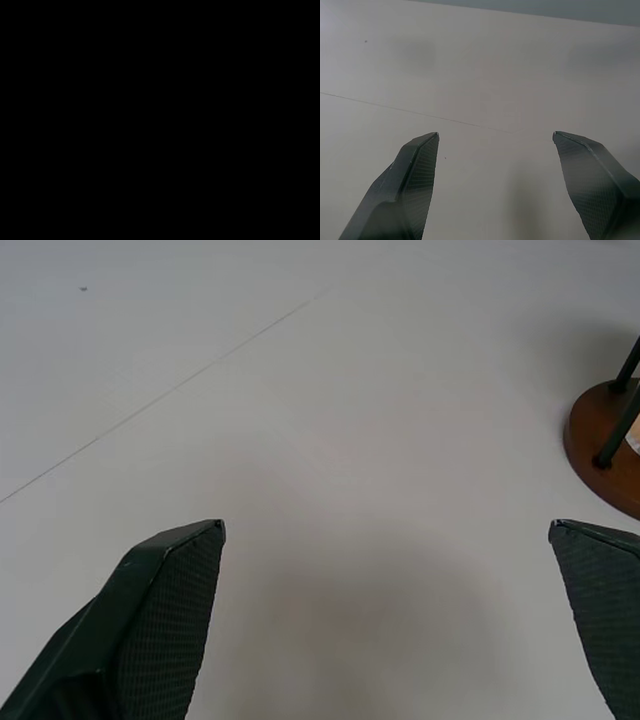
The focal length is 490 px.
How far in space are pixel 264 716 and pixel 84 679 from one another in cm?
8.2

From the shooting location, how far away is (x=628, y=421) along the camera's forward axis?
0.206 meters

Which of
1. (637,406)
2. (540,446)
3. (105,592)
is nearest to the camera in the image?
(105,592)

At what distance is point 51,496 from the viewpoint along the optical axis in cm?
24.3

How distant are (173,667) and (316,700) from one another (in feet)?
0.250

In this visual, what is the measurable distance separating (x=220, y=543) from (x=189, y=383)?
21.3cm

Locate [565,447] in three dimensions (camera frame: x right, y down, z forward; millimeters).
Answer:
(125, -16, 242)

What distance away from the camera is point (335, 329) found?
32.4 cm

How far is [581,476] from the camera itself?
231 mm

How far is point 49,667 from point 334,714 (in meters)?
0.096

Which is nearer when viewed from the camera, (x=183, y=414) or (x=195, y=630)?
(x=195, y=630)

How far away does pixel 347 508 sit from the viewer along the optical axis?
8.64 inches

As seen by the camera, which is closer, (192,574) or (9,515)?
(192,574)

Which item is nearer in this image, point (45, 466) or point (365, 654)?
point (365, 654)

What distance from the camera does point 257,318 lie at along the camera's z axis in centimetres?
33.8

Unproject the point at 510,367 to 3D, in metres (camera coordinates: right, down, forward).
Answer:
(0.114, -0.067, 0.289)

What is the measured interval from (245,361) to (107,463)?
0.343 feet

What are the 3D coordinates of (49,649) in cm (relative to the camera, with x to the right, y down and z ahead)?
(-3.5, 2.2, 6.2)

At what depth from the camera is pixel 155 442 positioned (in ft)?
0.863

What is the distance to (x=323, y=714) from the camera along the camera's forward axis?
0.444ft

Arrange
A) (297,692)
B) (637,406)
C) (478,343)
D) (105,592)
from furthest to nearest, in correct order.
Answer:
(478,343), (637,406), (297,692), (105,592)

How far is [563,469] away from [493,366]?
85mm

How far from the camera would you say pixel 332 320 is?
0.332 m
